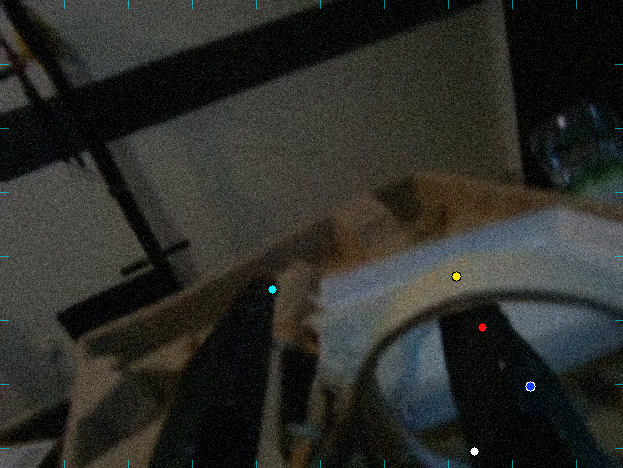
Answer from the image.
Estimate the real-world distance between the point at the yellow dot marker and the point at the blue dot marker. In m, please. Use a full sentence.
From the point at the yellow dot marker to the point at the blue dot marker it is 0.026 metres.
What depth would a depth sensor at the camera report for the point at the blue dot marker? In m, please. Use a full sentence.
The z-distance from the camera to the point at the blue dot marker is 0.069 metres.
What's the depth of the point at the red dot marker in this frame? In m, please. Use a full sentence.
Along the camera's viewing axis, the point at the red dot marker is 0.079 metres out.
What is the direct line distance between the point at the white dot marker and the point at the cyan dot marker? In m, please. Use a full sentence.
The Euclidean distance from the point at the white dot marker to the point at the cyan dot marker measures 0.054 metres.
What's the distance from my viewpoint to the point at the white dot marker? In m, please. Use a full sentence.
From the viewpoint of this photo, the point at the white dot marker is 0.076 metres away.
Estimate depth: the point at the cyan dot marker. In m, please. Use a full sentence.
In this image, the depth of the point at the cyan dot marker is roughly 0.097 metres.
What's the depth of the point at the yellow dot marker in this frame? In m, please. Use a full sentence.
From the look of it, the point at the yellow dot marker is 0.087 metres from the camera.
